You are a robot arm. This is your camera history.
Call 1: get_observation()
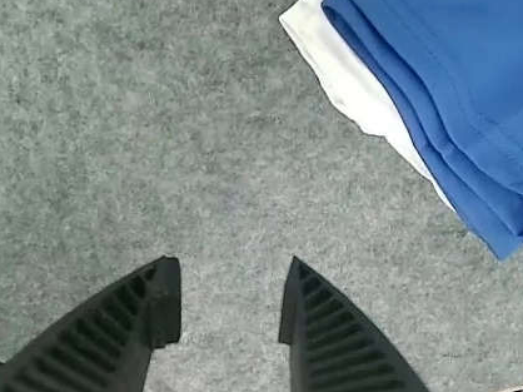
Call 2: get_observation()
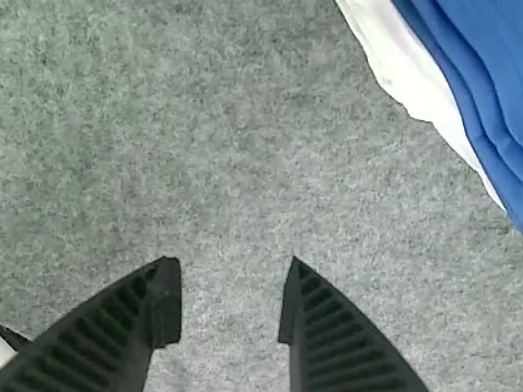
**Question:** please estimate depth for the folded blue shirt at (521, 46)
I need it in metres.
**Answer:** Approximately 0.207 metres

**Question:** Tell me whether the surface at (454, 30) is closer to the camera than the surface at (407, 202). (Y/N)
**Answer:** Y

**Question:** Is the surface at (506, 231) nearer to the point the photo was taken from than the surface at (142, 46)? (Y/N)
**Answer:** N

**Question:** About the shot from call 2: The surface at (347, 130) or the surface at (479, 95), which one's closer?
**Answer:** The surface at (479, 95)

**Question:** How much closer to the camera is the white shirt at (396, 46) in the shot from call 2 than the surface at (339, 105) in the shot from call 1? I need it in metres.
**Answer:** 0.037 metres

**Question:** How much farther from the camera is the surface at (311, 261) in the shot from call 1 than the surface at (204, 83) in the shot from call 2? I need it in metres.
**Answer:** 0.052 metres

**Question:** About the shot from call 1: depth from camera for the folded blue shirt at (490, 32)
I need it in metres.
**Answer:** Approximately 0.232 metres

